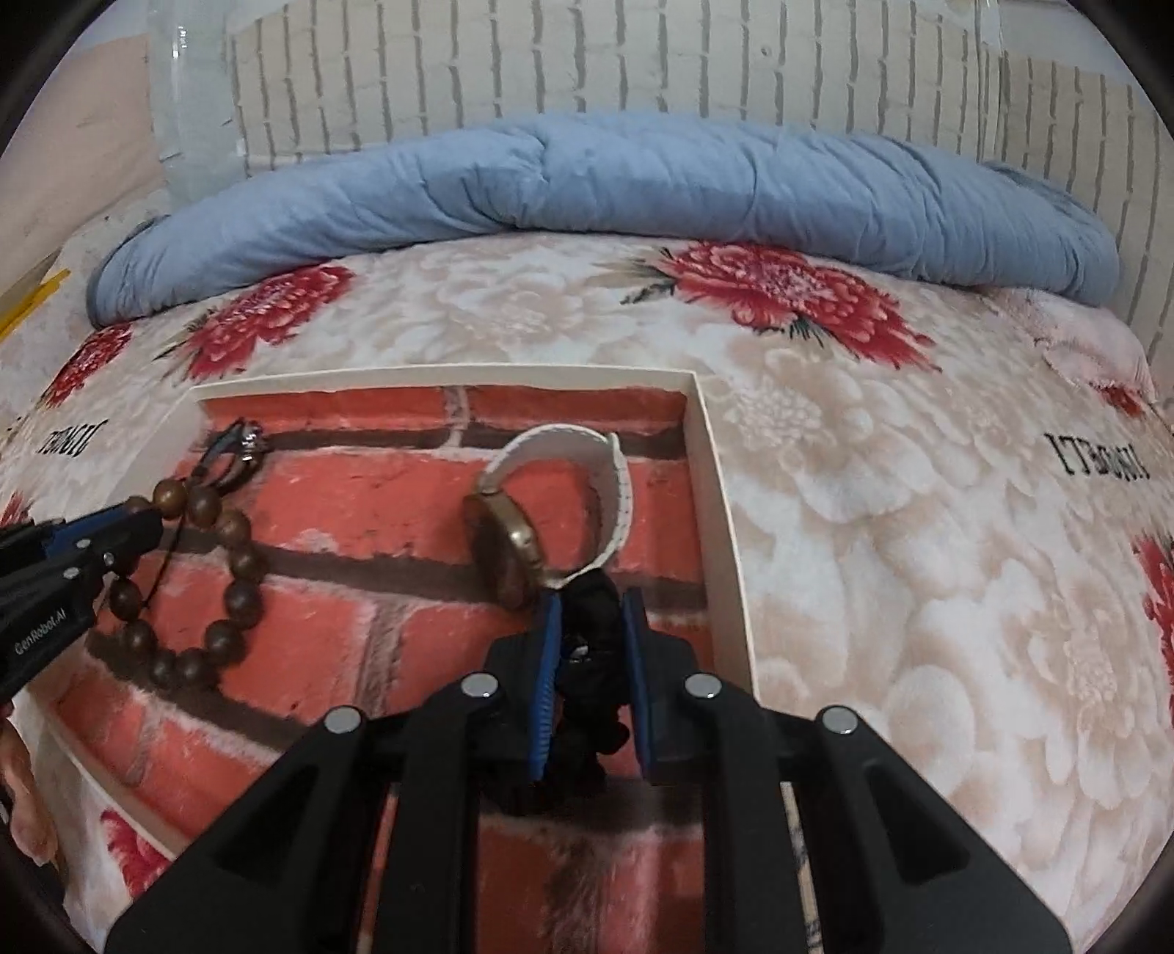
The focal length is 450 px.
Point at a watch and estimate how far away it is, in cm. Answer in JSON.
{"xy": [503, 538], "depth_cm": 14.3}
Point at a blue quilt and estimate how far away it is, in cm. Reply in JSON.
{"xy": [878, 203], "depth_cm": 39.2}
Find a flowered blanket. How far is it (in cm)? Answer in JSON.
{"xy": [955, 544], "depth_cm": 16.5}
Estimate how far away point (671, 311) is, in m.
0.319
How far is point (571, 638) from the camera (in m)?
0.116
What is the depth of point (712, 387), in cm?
25.3
